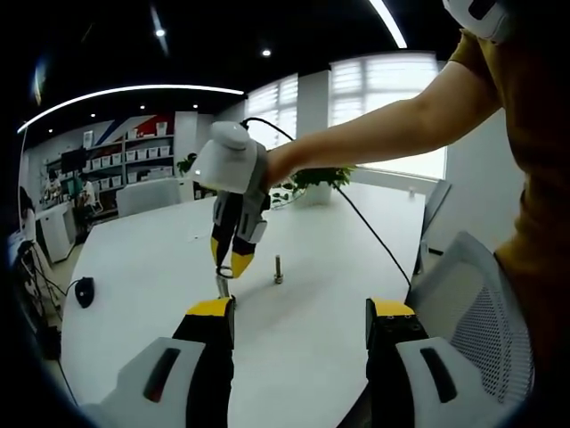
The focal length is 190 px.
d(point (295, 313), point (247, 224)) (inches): 6.8
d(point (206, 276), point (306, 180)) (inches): 28.7
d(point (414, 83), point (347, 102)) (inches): 42.8
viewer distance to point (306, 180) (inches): 38.1
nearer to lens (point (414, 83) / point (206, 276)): point (206, 276)
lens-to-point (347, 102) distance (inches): 93.3
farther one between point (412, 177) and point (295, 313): point (412, 177)
